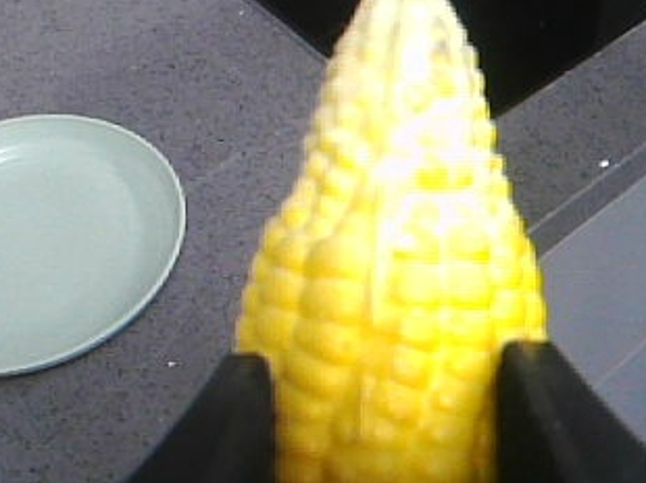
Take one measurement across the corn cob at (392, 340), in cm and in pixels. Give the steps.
Physical size ≈ 3.1 cm
Endpoints: (236, 340), (507, 340)
Size in pixels = 507 − 236 = 271 px
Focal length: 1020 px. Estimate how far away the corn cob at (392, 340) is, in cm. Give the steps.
Depth = focal length × physical size / size in pixels = 1020 × 3.1 / 271 = 11.7 cm
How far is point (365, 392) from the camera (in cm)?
10.9
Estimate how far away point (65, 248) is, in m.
0.640
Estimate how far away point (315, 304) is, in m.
0.114
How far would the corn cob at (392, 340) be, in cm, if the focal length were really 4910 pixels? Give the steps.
Depth = focal length × physical size / size in pixels = 4910 × 3.1 / 271 = 56.2 cm
